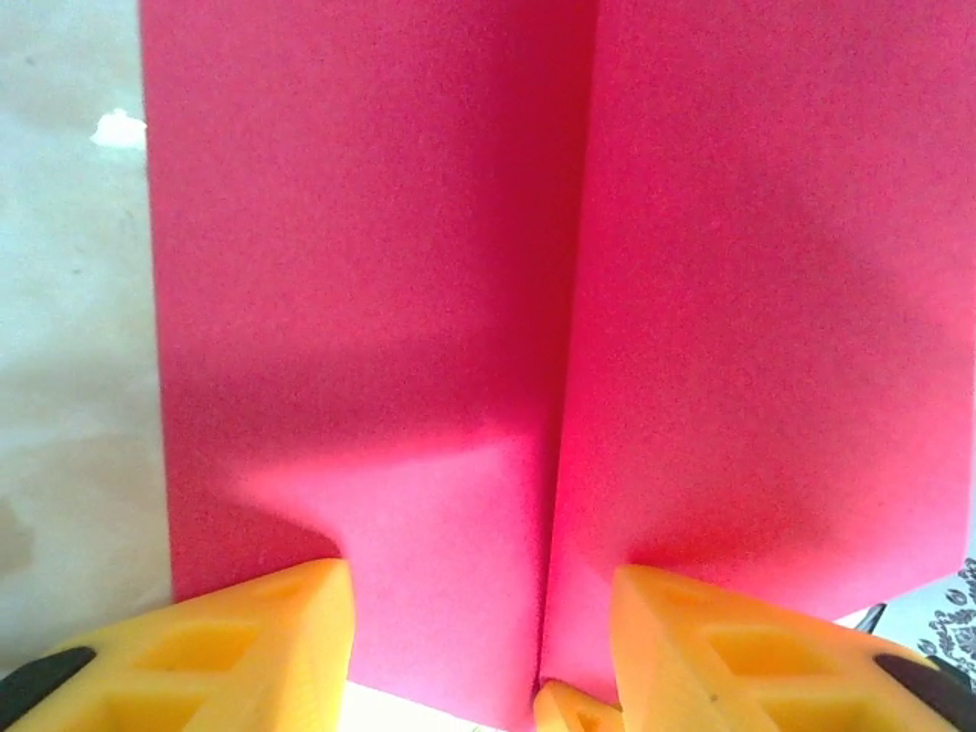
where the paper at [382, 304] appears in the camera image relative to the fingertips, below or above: above
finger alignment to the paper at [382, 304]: 0 in left, 2 in up
